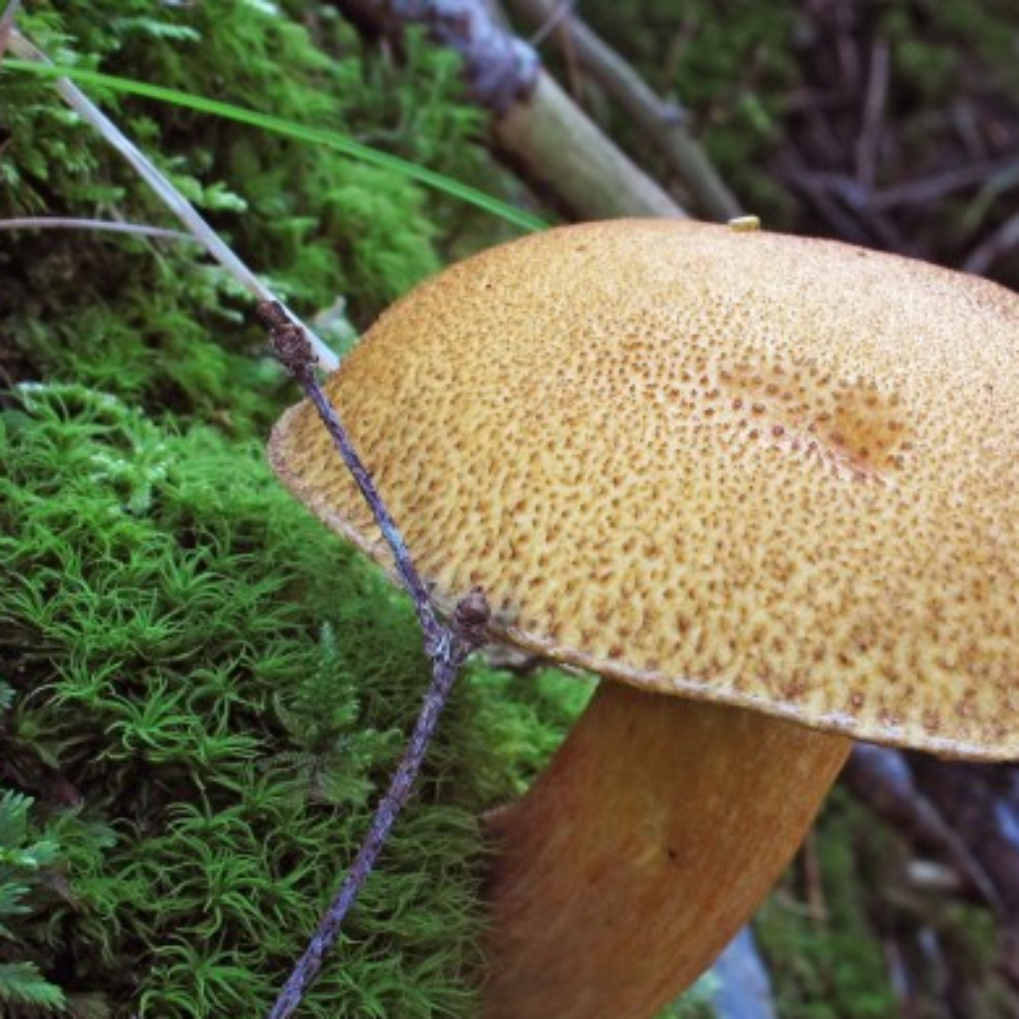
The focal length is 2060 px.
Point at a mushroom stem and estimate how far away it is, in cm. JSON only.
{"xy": [628, 876], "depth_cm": 18.6}
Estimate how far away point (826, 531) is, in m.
0.158
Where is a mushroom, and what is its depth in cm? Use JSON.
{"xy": [764, 573], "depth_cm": 15.6}
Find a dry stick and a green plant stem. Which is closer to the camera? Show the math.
Dry stick: at (408, 766), depth ~ 15.9 cm
Green plant stem: at (291, 134), depth ~ 19.9 cm
Depths: 15.9 < 19.9
Closer: dry stick
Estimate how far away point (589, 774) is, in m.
0.188
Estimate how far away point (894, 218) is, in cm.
38.3
